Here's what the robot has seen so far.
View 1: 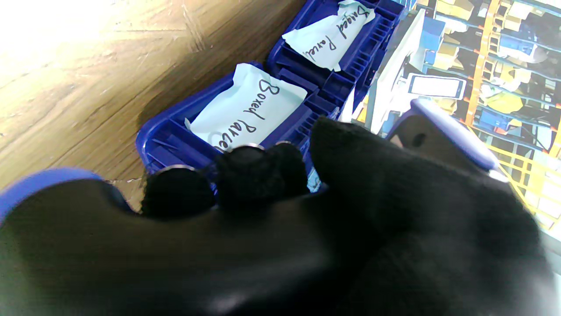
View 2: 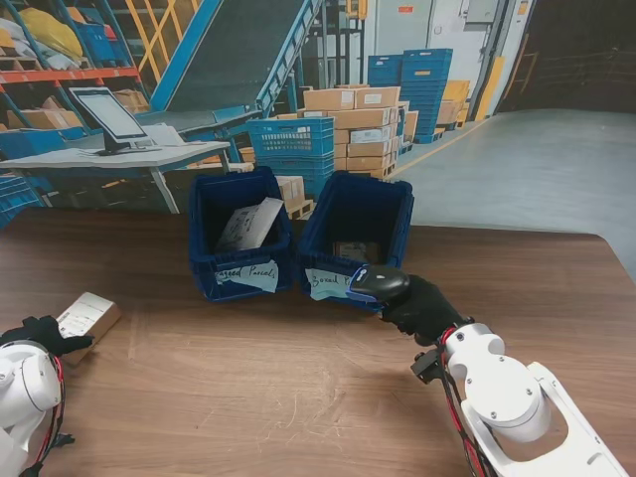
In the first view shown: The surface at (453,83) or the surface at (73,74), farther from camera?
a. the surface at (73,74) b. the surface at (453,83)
b. the surface at (453,83)
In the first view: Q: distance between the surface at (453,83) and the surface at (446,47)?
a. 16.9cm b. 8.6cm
a. 16.9cm
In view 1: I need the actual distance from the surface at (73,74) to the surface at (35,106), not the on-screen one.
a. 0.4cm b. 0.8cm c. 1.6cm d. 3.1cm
d. 3.1cm
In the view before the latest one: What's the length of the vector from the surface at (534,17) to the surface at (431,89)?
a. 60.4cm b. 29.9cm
a. 60.4cm
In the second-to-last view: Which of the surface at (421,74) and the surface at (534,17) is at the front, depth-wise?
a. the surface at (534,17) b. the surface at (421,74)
b. the surface at (421,74)
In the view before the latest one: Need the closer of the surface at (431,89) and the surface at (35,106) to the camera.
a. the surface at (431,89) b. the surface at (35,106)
b. the surface at (35,106)
